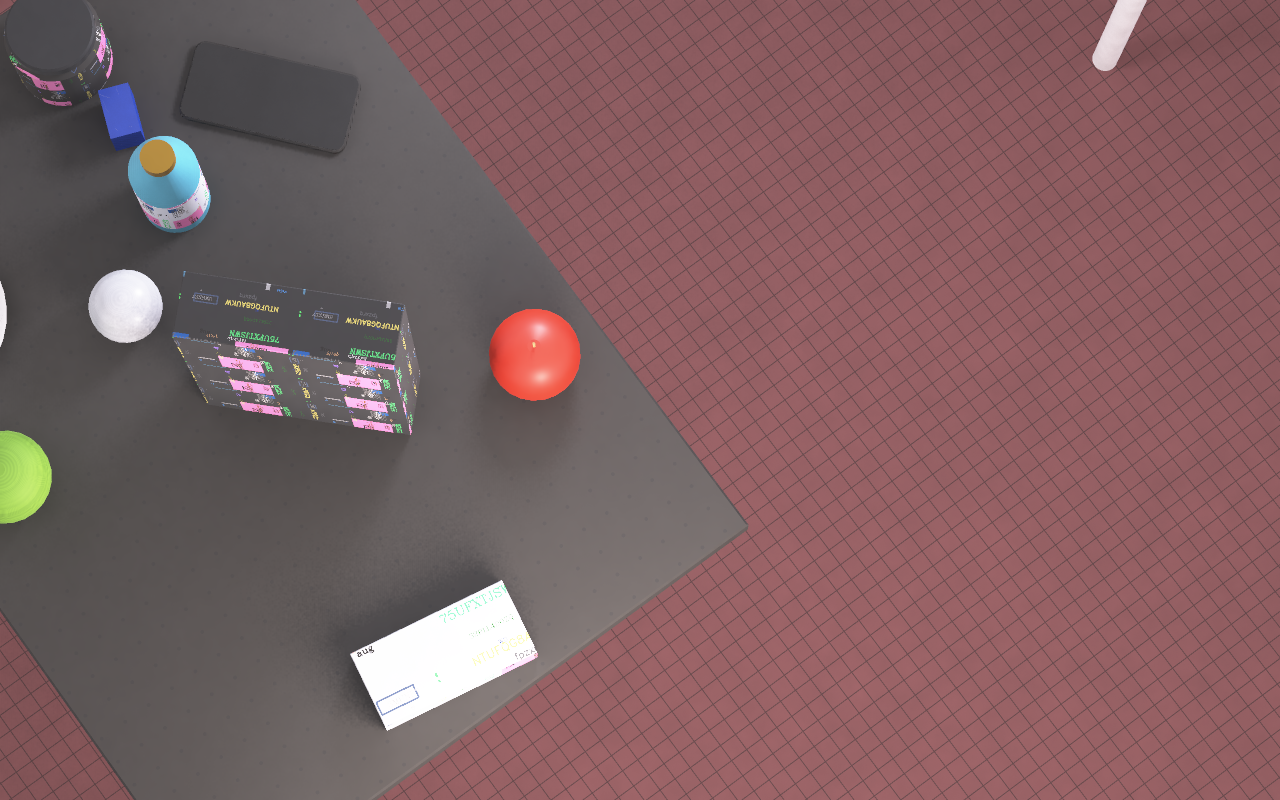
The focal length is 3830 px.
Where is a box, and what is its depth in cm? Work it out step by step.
Location: (444, 655)
Opposite edges: (369, 691), (520, 618)
Size in the image = √((520 - 369)² + (691 - 618)²) = 168 px
True size ≈ 14.5 cm
Distance = focal length × true size / size in the image = 3830 × 14.5 / 168 = 330.6 cm
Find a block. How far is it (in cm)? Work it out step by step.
Location: (121, 116)
Opposite edges: (113, 86), (129, 147)
Size in the image = √((129 - 113)² + (147 - 86)²) = 63 px
True size ≈ 5.6 cm
Distance = focal length × true size / size in the image = 3830 × 5.6 / 63 = 340.4 cm
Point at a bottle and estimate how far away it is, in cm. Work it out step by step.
Location: (169, 184)
Opposite edges: (137, 198), (200, 170)
Size in the image = √((200 - 137)² + (198 - 170)²) = 69 px
True size ≈ 6.0 cm
Distance = focal length × true size / size in the image = 3830 × 6.0 / 69 = 333.0 cm
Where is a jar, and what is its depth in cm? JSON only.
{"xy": [58, 49], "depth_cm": 334.3}
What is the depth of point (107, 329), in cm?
335.4
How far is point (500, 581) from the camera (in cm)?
332.7
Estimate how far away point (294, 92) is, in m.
3.439
